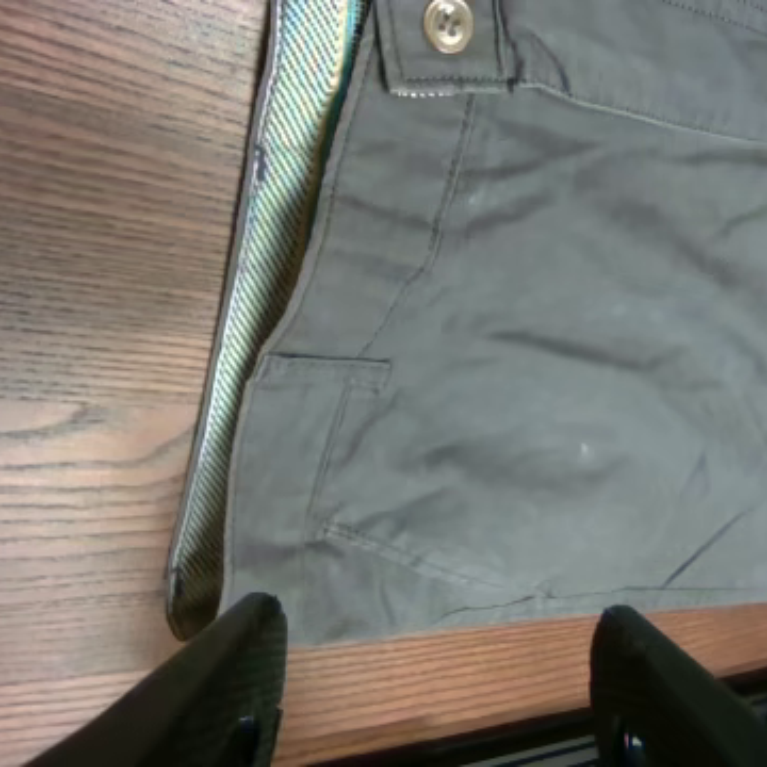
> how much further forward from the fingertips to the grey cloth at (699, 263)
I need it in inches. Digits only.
9
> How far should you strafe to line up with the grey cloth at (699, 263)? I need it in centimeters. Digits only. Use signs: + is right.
11
